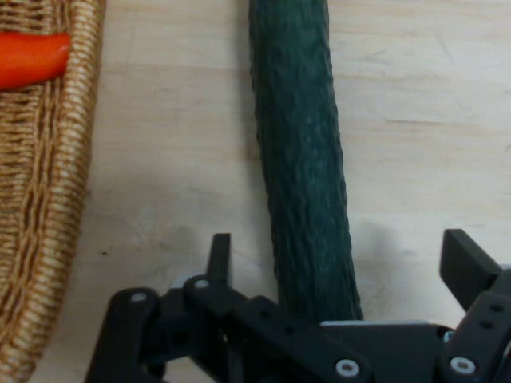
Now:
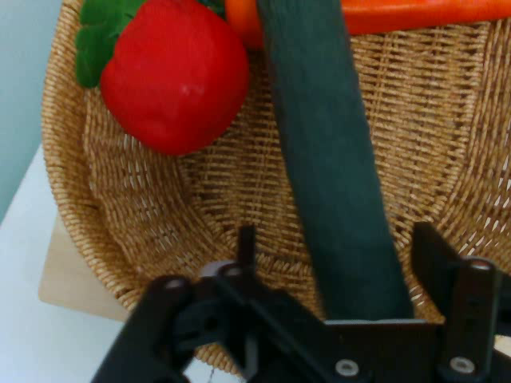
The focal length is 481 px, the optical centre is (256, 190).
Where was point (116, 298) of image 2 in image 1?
out of view
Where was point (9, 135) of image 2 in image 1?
out of view
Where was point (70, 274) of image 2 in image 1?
out of view
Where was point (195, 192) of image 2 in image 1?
out of view
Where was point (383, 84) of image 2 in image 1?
out of view
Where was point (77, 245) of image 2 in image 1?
out of view
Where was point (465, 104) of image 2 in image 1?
[14, 185]
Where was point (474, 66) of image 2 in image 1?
[24, 140]
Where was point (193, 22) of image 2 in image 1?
out of view
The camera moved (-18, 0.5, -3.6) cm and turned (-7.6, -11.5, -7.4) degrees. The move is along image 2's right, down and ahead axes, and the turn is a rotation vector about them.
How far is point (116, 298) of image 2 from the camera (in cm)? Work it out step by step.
In image 1: out of view, so can't triangulate
Estimated depth: about 22.8 cm
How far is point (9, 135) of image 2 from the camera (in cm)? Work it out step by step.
In image 1: out of view, so can't triangulate
Estimated depth: about 32.7 cm
